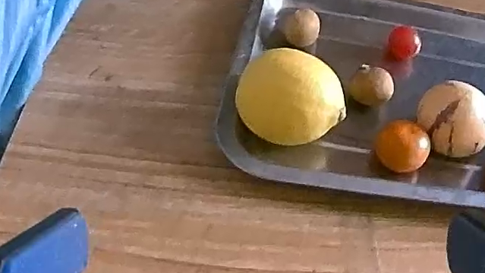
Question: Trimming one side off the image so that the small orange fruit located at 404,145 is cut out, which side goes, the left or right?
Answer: right

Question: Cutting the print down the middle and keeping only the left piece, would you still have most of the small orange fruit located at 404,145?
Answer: no

